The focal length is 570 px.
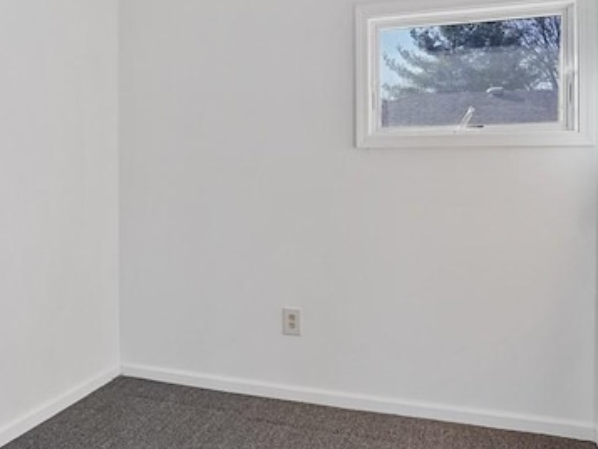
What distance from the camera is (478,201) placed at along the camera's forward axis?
8.59 feet

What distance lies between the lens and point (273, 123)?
280cm

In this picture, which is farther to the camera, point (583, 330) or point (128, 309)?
point (128, 309)

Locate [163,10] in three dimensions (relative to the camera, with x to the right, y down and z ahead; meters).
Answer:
(-0.72, -1.13, 2.89)

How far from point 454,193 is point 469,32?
0.72 meters

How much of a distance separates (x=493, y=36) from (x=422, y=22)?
0.30m

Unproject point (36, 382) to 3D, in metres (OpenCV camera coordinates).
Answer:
(-1.17, 0.70, 2.47)

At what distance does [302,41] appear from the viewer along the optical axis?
2.73 meters

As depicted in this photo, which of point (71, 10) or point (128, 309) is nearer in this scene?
point (71, 10)

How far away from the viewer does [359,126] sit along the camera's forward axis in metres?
2.69

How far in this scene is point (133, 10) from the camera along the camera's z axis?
2.94 meters

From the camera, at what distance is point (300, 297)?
9.38 ft

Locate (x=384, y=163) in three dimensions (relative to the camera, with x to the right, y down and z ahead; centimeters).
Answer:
(38, -29, 269)

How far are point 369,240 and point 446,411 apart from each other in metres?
0.82

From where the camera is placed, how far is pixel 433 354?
2731 mm

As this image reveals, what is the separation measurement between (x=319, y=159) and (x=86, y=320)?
55.4 inches

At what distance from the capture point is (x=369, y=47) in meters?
2.68

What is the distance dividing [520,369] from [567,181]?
2.68ft

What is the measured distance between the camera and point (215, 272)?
2.96 metres

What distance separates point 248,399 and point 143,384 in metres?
0.57

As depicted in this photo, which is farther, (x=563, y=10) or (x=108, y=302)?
(x=108, y=302)
